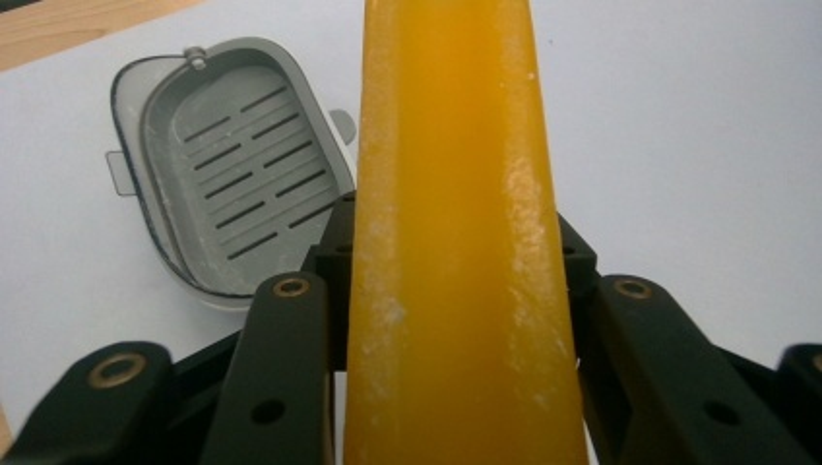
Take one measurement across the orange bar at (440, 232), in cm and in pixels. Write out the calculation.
Physical span ~ 3.8 cm
Edge pixels: (353, 232), (559, 232)
Apparent span = 559 - 353 = 206 px
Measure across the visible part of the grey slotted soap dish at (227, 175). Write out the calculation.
Physical span ~ 8.7 cm
Edge pixels: (141, 202), (327, 120)
Apparent span = sqrt((327 - 141)**2 + (202 - 120)**2) = 203 px
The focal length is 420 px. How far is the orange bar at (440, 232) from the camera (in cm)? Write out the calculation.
Depth = focal length * physical span / apparent span = 420 * 3.8 / 206 = 7.7 cm
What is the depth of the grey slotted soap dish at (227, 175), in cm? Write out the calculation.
Depth = focal length * physical span / apparent span = 420 * 8.7 / 203 = 18.0 cm
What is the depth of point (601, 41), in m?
0.293
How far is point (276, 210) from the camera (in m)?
0.192
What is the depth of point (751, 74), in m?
0.297
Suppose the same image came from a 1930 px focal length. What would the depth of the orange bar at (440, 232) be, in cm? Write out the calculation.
Depth = focal length * physical span / apparent span = 1930 * 3.8 / 206 = 35.6 cm
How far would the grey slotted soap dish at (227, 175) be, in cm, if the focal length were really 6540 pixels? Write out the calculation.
Depth = focal length * physical span / apparent span = 6540 * 8.7 / 203 = 280.3 cm
